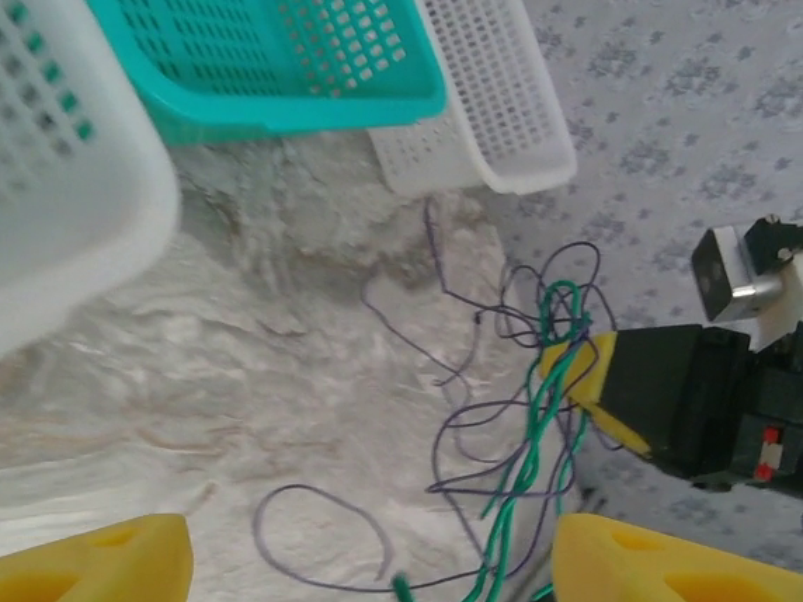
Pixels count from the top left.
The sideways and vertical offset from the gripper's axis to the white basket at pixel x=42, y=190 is 12 cm left and 3 cm up.
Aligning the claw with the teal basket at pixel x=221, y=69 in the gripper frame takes 10 cm left and 8 cm up.
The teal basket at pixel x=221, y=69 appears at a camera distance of 37 cm.
